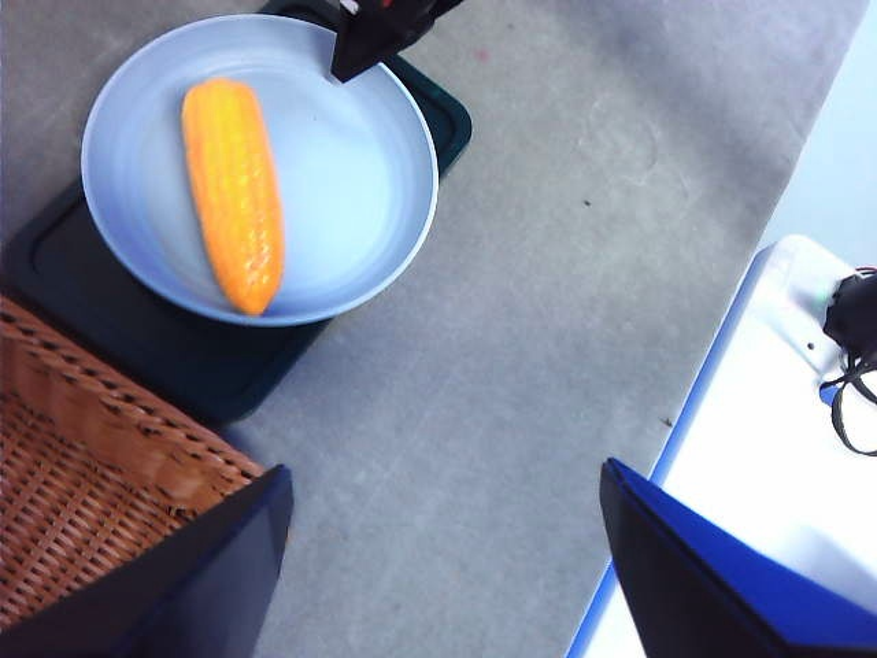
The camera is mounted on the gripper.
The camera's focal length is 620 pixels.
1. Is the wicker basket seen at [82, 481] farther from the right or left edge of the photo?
right
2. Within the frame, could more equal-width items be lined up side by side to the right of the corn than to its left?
yes
